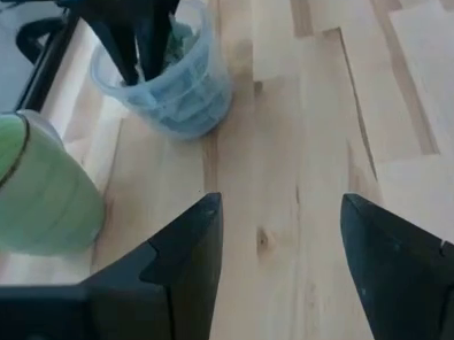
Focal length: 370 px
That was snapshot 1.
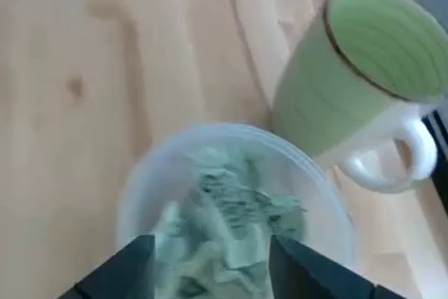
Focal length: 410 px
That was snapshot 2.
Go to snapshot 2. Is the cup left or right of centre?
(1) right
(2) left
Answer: (1) right
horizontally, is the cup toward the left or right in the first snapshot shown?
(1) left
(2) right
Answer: (1) left
